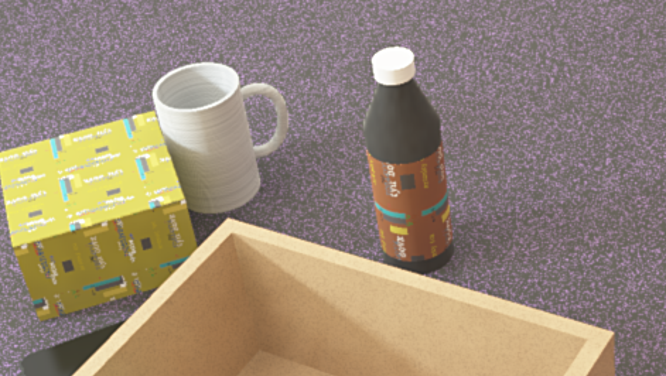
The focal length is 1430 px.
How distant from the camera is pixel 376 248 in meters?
1.172

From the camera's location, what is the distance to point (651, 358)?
40.52 inches

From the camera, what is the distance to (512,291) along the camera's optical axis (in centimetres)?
110.7

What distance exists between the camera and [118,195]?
114.3 centimetres

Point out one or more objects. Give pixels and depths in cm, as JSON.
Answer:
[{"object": "box", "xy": [95, 215], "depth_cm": 112.6}, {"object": "bottle", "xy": [407, 168], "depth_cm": 107.4}, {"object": "mug", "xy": [214, 134], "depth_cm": 119.4}]

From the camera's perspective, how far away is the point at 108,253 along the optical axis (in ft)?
3.731

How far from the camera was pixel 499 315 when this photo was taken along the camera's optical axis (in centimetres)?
91.6

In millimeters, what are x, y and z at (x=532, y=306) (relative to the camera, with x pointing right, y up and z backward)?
(153, -91, -1091)

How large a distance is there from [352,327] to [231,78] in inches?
12.02

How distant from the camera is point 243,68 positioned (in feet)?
4.672

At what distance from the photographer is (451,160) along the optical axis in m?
1.254

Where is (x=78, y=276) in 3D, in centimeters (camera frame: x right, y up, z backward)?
(-20.4, -7.1, -114.2)
